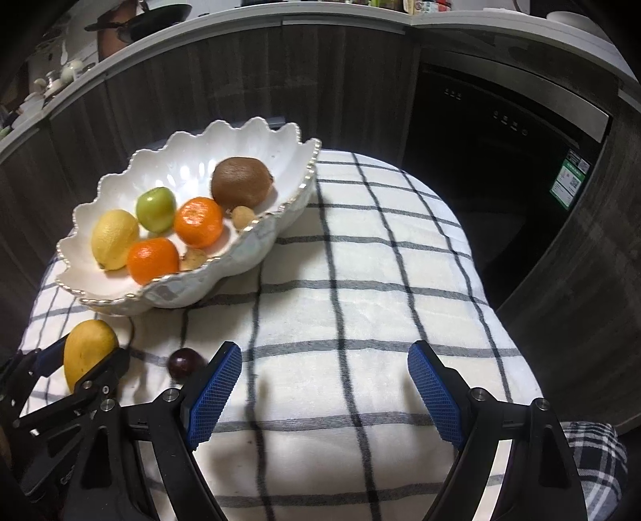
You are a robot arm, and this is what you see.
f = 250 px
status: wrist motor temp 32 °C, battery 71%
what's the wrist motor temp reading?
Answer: 32 °C
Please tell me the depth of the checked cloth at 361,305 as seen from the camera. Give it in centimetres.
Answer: 18.3
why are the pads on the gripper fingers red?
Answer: They're not red, the gripper pads are blue.
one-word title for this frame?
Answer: Fruit
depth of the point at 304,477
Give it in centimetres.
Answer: 10.7
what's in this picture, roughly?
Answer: A two-fingered gripper with ridged pads is over a table with a checked cloth, with a scalloped white bowl of fruit on it and kitchen cabinets behind.
